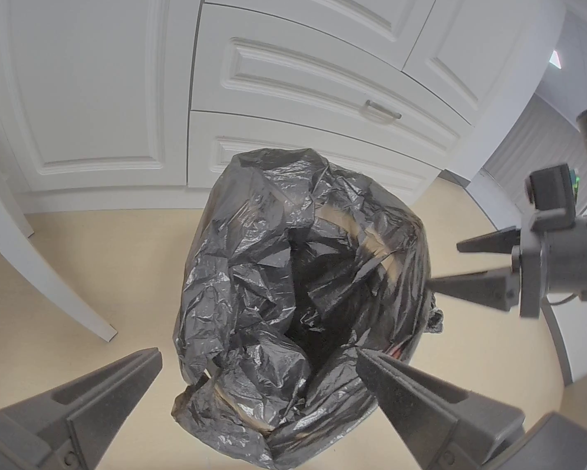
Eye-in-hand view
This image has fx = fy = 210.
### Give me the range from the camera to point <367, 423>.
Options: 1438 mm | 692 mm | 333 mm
333 mm

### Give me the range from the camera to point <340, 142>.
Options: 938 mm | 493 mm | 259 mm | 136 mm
493 mm

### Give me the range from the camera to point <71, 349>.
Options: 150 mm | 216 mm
216 mm

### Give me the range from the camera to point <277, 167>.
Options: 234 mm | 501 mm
234 mm

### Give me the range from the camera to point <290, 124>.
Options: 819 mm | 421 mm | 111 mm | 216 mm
421 mm

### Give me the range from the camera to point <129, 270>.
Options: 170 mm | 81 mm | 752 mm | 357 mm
357 mm

